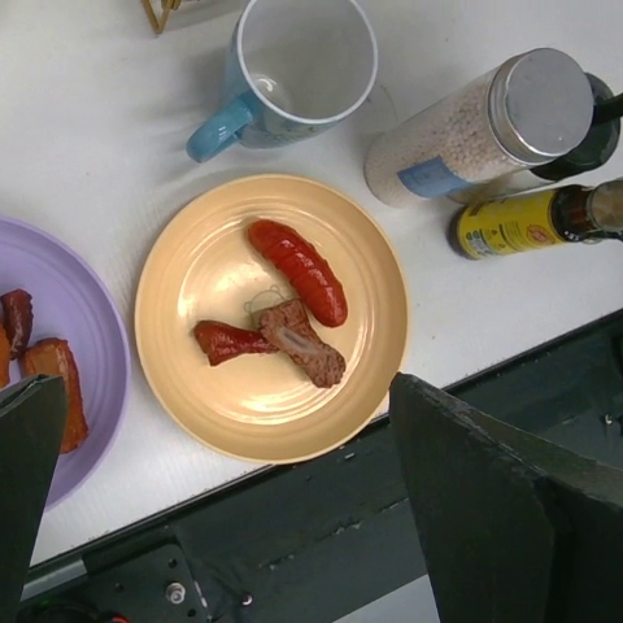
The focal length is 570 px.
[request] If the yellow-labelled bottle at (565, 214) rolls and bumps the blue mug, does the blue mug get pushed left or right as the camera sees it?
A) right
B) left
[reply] B
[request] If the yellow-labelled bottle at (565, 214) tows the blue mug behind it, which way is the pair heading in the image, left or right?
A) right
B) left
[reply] A
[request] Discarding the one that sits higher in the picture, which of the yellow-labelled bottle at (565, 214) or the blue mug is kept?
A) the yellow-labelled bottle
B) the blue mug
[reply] A
